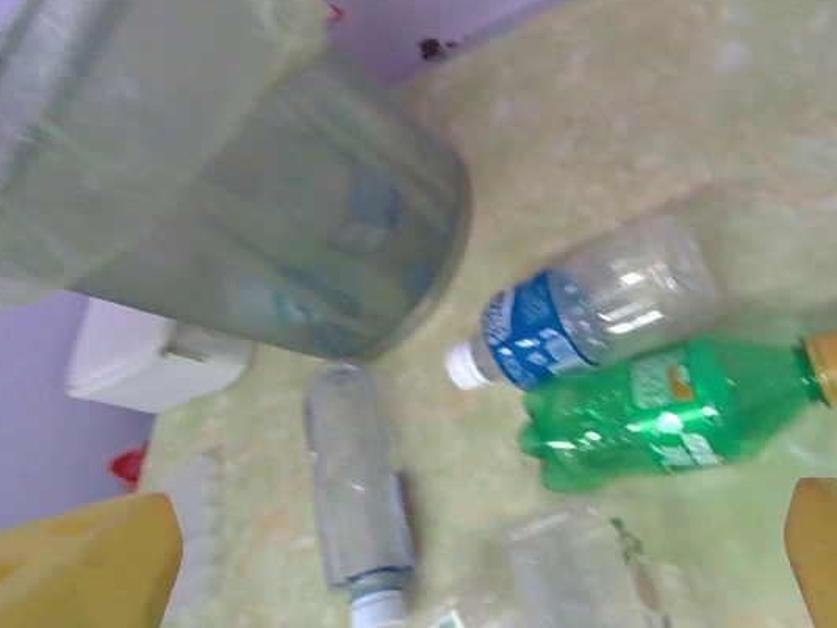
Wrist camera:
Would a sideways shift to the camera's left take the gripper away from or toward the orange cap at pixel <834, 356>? away from
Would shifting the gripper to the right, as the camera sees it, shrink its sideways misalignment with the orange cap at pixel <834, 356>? yes
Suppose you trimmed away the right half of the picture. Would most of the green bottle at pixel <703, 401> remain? no
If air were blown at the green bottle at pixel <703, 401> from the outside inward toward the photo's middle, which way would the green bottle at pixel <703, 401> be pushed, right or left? left
